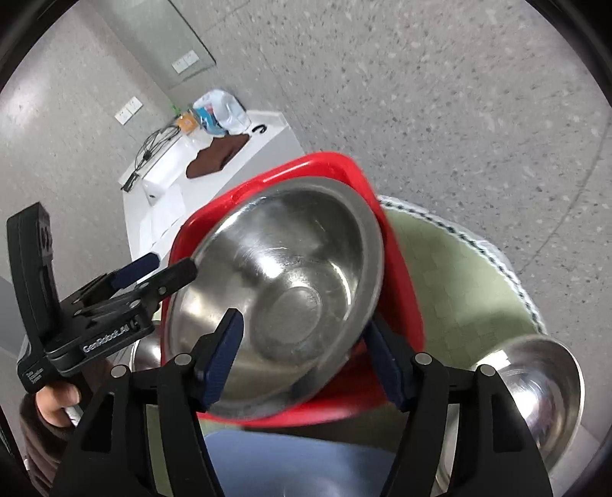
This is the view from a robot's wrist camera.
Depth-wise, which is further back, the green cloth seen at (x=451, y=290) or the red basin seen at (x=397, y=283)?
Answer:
the green cloth
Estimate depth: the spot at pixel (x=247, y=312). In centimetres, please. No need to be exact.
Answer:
19 centimetres
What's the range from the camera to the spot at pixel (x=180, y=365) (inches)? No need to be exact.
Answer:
3 inches
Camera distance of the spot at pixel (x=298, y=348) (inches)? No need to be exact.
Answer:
6 inches
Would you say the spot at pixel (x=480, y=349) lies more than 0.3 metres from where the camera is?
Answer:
no
